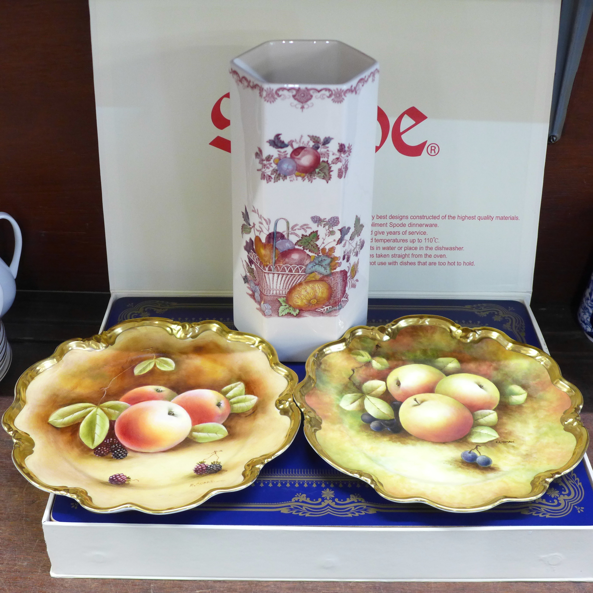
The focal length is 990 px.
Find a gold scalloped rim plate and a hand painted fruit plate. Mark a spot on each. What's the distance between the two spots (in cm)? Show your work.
Gold scalloped rim plate: pixel (462, 336), depth ≈ 85.2 cm
Hand painted fruit plate: pixel (152, 415), depth ≈ 78.8 cm
Difference across the image ≈ 26.5 cm
Depth difference = 85.2 - 78.8 = 6.4 cm
Straight-line distance = √(difference across the image² + depth difference²) = √(26.5² + 6.4²) = 27.3 cm
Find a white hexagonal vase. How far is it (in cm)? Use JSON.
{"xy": [301, 189], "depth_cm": 75.8}
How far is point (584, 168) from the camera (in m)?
0.915
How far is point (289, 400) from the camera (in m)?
0.785
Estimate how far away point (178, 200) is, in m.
0.899
